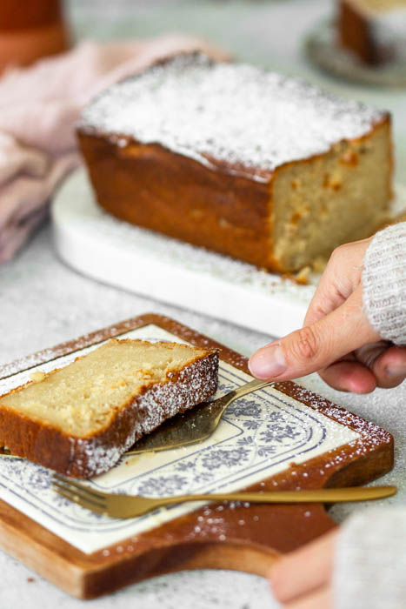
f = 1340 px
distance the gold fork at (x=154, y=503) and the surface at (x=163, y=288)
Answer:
25.3 cm
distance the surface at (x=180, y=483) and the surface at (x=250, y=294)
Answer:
19.3 cm
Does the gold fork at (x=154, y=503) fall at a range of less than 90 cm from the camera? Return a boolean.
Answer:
true
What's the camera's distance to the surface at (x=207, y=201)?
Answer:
81.1 cm
